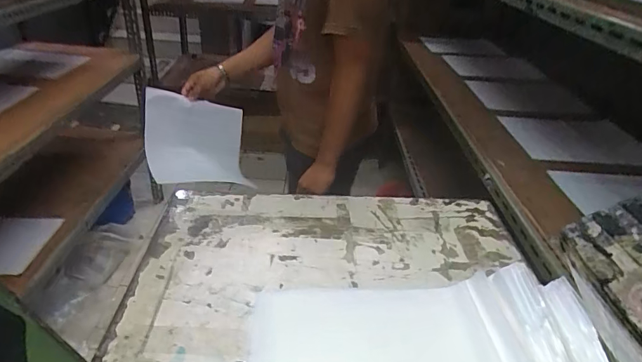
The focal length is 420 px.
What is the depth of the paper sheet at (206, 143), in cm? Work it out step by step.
Endpoints: (143, 136), (241, 136)
Physical size ≈ 27.7 cm
Apparent size = 241 − 143 = 98 px
Distance from the camera = focal length × physical size / apparent size = 420 × 27.7 / 98 = 118.7 cm
